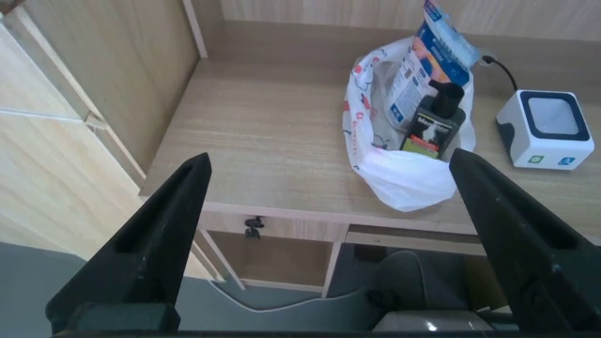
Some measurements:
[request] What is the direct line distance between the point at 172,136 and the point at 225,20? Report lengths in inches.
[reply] 13.6 in
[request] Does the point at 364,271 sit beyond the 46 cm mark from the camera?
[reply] yep
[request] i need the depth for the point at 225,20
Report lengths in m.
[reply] 0.704 m
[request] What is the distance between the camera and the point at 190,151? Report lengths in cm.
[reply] 50.0 cm
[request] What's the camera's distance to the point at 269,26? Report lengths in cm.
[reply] 69.6 cm
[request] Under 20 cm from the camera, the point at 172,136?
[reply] nope
